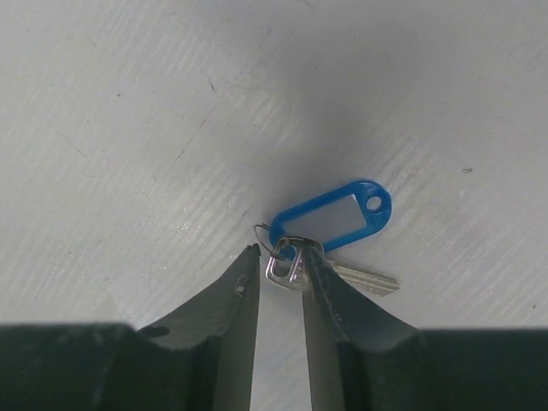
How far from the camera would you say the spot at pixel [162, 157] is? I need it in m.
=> 0.154 metres
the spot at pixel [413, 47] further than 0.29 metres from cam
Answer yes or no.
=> no
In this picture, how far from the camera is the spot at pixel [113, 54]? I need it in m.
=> 0.147 metres
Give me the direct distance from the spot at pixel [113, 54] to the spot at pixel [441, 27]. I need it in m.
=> 0.116 metres
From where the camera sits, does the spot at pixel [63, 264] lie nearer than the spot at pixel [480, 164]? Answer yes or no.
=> no
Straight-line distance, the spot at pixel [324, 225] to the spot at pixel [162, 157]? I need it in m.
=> 0.068 metres
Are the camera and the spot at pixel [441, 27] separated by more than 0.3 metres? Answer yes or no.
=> no
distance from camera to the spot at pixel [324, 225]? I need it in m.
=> 0.154 metres
